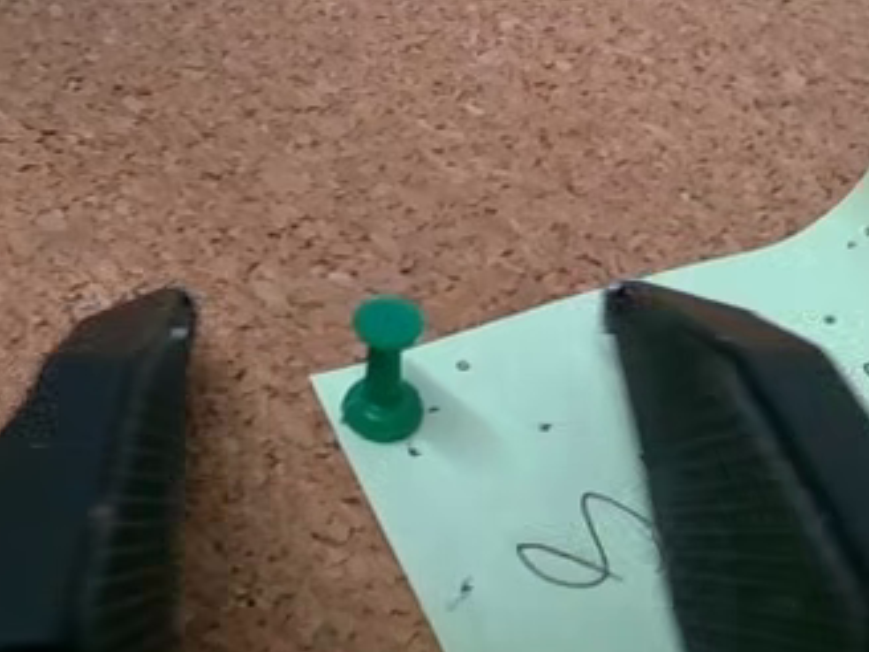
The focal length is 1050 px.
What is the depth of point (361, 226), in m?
0.12
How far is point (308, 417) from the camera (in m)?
0.10
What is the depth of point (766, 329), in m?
0.09
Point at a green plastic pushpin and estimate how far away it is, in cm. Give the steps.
Location: (380, 409)
Endpoints: (382, 298), (382, 441)
Span in pixels = 441 - 298 = 143 px
True span ≈ 1.4 cm
Distance from the camera = focal length * true span / span in pixels = 1050 * 1.4 / 143 = 10.3 cm
